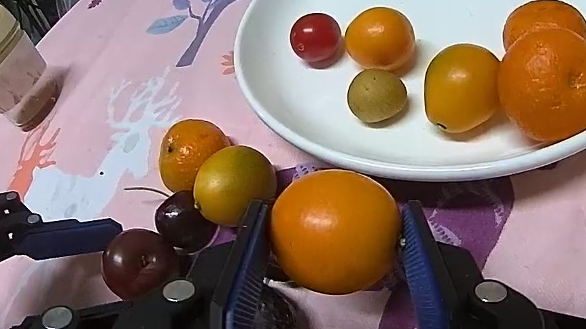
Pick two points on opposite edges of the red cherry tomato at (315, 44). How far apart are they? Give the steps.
True size ≈ 2.9 cm
Endpoints: (315, 13), (315, 63)
Size in the image = 63 - 13 = 50 px
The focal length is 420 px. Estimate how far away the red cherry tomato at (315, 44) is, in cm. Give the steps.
Distance = focal length × true size / size in the image = 420 × 2.9 / 50 = 24.4 cm
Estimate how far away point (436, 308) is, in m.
0.077
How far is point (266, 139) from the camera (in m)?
0.228
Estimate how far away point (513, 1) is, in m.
0.241
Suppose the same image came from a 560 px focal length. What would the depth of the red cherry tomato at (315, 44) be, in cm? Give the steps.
Distance = focal length × true size / size in the image = 560 × 2.9 / 50 = 32.5 cm
